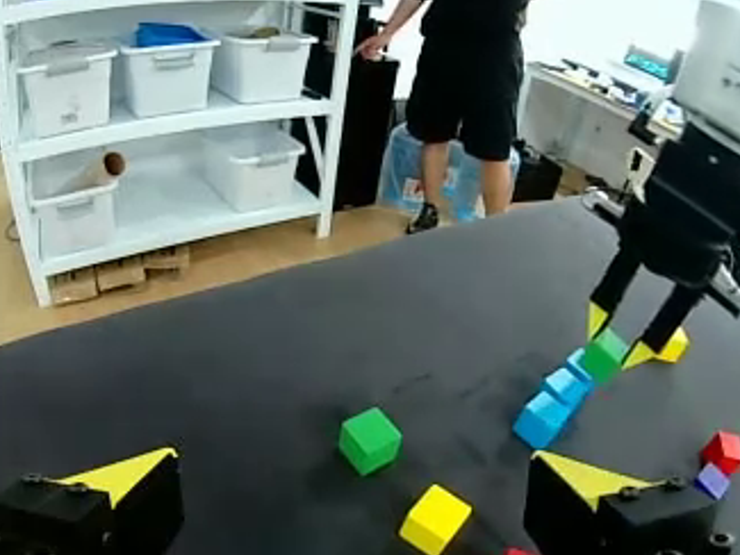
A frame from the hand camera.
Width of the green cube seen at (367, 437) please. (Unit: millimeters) 40 millimeters
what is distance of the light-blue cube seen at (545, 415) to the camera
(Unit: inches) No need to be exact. 13 inches
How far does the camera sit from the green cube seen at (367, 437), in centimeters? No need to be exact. 30 centimeters
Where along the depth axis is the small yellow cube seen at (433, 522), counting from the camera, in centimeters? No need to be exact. 26 centimeters
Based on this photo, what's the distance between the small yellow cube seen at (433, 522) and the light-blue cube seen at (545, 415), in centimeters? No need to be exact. 13 centimeters
